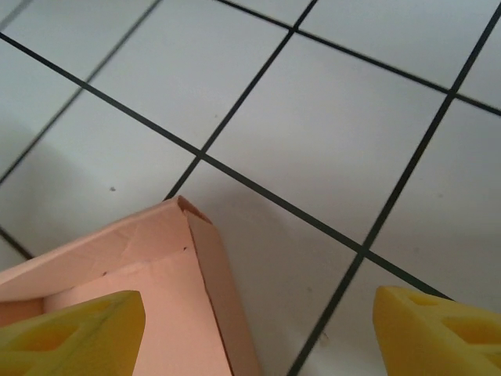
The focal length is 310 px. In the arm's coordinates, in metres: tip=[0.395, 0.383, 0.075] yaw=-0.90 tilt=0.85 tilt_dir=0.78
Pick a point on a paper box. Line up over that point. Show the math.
Paper box: at (162, 252)
Spot straight below the gripper: (272, 309)
Offset right in the picture ~ -0.054 m
Offset up in the picture ~ 0.027 m
Picture right, in the arm's axes = (cos(yaw), sin(yaw)) = (cos(-0.90), sin(-0.90)) = (0.622, -0.783)
Picture up, in the arm's axes = (-sin(yaw), cos(yaw)) = (0.783, 0.622)
Move = offset right * picture right + offset up * picture up = -0.054 * (0.622, -0.783) + 0.027 * (0.783, 0.622) = (-0.012, 0.059) m
Goal = tip + move = (0.395, 0.383) + (-0.012, 0.059) = (0.383, 0.442) m
Length of the move = sqrt((-0.012)**2 + 0.059**2) = 0.060 m
Already lined up (within 0.02 m)? 0.060 >= 0.02, so no
